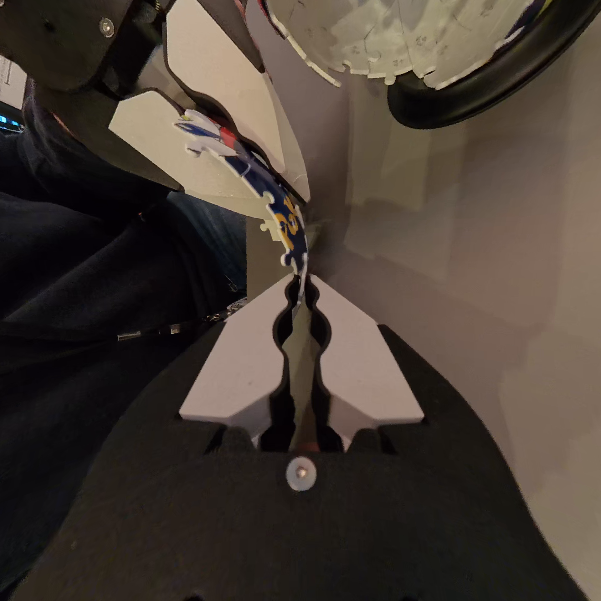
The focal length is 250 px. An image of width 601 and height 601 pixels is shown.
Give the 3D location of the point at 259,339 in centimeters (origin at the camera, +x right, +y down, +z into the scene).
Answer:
(-1.4, 1.3, 8.7)

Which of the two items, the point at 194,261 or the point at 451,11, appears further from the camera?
the point at 194,261

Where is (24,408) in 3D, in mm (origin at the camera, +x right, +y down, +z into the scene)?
(-179, 70, 164)

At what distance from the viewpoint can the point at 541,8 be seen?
0.085 meters

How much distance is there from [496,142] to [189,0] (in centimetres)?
14.2

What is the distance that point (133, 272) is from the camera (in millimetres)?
244

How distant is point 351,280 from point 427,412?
0.315ft

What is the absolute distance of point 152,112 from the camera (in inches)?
4.50

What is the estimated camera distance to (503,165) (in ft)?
0.351

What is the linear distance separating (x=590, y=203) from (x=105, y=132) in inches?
7.81

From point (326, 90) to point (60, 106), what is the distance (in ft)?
0.593

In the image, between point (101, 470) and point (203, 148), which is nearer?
point (101, 470)

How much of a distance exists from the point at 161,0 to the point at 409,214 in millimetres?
142

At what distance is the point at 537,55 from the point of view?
0.101 meters

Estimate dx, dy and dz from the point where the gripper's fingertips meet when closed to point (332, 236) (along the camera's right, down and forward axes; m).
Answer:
(0.021, -0.028, 0.017)

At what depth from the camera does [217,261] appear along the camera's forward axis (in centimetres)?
33.6

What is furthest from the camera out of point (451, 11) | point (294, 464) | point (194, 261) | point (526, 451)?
point (194, 261)

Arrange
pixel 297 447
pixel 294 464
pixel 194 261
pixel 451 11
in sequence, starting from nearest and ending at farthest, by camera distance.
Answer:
pixel 294 464
pixel 451 11
pixel 297 447
pixel 194 261

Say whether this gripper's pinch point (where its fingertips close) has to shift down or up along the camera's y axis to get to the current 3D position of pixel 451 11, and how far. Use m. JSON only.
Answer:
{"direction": "up", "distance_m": 0.110}

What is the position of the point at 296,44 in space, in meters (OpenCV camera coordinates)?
(-0.002, -0.110, 0.108)

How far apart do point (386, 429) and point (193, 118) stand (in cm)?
13.1

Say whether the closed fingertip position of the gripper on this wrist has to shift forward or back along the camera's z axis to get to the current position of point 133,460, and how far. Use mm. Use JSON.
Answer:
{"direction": "back", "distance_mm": 98}

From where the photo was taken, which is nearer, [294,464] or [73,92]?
[294,464]

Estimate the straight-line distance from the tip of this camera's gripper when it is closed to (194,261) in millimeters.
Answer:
212

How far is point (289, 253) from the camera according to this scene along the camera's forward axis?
0.375ft

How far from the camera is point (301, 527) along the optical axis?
4.3cm

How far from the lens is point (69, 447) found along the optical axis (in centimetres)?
17.1
